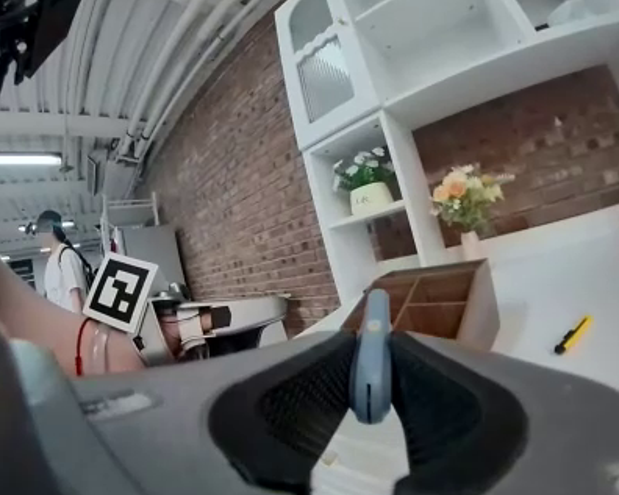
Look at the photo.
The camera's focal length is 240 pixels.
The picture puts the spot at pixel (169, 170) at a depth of 2.41 metres.
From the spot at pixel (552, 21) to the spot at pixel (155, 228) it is 2.84 metres.
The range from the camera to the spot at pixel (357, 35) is 0.50 metres.
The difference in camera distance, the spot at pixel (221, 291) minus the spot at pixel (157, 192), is -0.86 metres.
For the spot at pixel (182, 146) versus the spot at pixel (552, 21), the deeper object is the spot at pixel (182, 146).
